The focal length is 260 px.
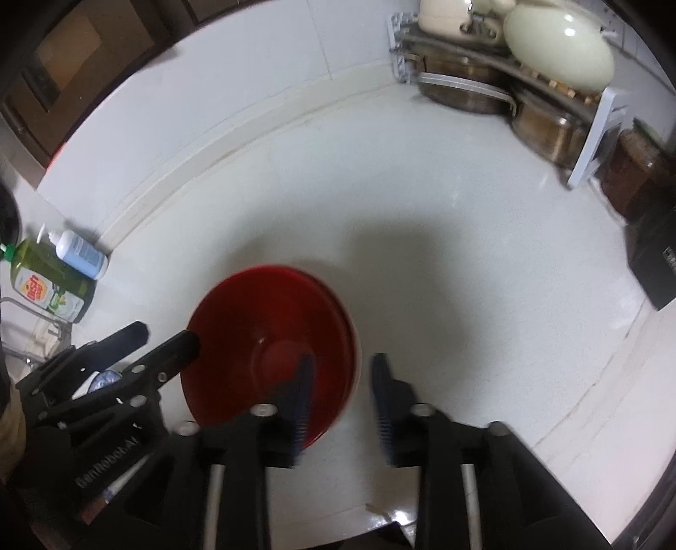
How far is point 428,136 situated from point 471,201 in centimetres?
13.5

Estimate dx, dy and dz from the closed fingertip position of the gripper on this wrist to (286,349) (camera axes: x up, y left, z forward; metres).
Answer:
(-0.007, 0.042, 0.056)

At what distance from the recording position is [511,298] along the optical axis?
19.4cm

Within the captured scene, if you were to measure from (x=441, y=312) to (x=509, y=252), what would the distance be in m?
0.096

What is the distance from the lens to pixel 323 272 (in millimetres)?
244

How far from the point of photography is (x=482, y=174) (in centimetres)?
25.8

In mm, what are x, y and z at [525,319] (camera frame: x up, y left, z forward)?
(-26, -158, 184)

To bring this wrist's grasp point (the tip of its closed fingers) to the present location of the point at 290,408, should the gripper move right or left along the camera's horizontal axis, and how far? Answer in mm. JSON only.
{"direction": "left", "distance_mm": 18}

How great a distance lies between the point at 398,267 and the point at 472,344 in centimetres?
9.4

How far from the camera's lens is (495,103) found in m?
0.283

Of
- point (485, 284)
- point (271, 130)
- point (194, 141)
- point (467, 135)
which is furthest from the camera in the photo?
point (271, 130)

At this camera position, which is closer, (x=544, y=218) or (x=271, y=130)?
(x=544, y=218)

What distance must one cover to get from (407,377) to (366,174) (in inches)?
9.08

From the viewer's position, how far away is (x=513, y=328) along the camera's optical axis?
18.4cm

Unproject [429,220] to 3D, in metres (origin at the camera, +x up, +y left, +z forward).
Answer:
(0.069, -0.087, 0.245)

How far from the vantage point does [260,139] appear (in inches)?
15.07

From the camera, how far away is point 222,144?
36.4 cm

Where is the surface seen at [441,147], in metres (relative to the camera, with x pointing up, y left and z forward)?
(0.188, -0.131, 0.289)

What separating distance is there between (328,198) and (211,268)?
0.523ft

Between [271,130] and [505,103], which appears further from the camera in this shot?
[271,130]

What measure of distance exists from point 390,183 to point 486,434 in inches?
10.66

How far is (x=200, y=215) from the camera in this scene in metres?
0.329

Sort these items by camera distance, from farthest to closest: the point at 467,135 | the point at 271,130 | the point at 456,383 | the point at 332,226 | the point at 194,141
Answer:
1. the point at 271,130
2. the point at 194,141
3. the point at 467,135
4. the point at 332,226
5. the point at 456,383

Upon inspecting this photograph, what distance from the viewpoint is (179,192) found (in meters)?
0.379

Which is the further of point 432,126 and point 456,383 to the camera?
point 432,126

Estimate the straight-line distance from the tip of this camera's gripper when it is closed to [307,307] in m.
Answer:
0.046

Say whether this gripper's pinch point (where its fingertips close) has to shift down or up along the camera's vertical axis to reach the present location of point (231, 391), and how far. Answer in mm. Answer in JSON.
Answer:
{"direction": "down", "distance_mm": 35}
